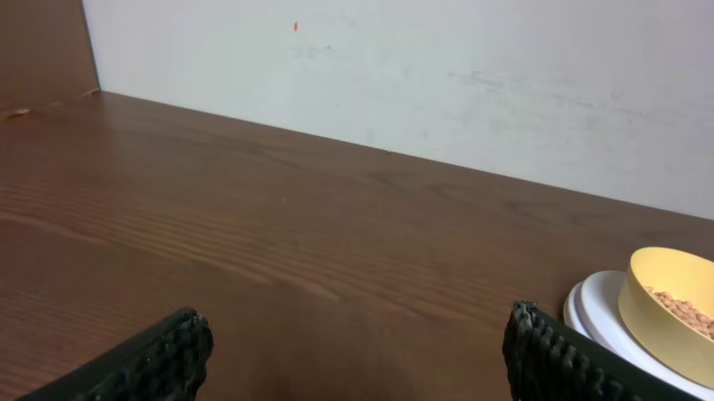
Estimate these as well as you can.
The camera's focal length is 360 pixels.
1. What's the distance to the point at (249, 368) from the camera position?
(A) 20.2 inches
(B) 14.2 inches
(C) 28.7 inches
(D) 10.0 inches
(D) 10.0 inches
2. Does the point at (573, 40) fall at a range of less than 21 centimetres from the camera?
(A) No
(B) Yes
(A) No
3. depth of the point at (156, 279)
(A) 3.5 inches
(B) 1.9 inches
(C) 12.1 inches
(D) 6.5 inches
(C) 12.1 inches
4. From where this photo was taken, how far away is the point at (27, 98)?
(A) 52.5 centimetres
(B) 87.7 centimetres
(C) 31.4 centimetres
(A) 52.5 centimetres
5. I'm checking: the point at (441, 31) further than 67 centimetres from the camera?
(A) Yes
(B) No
(B) No
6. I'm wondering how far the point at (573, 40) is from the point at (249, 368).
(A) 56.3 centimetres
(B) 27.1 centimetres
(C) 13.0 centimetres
(A) 56.3 centimetres
